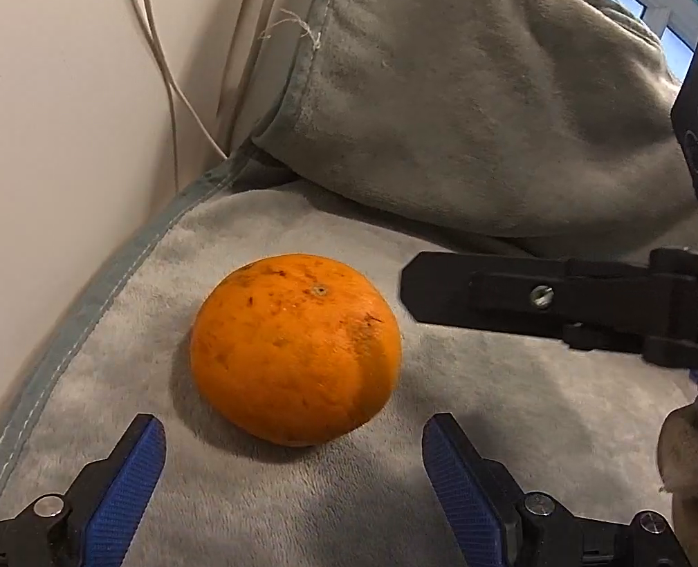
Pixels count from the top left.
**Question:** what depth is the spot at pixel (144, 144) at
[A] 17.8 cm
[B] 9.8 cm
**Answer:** A

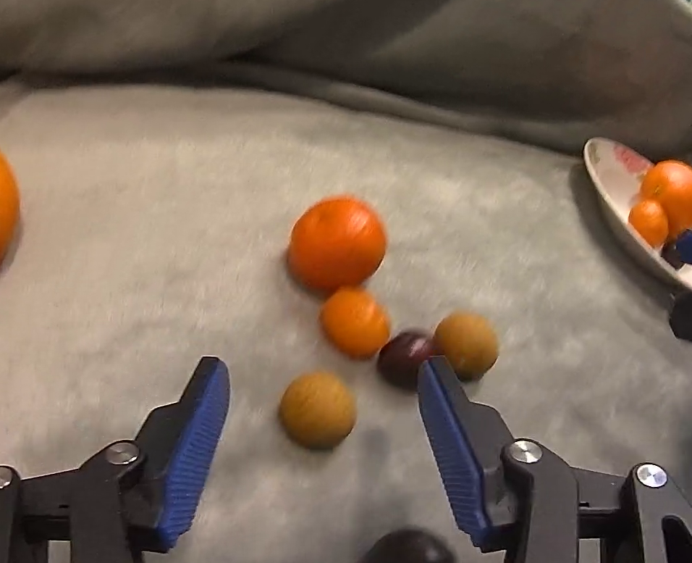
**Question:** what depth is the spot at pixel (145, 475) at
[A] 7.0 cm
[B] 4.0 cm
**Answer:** A

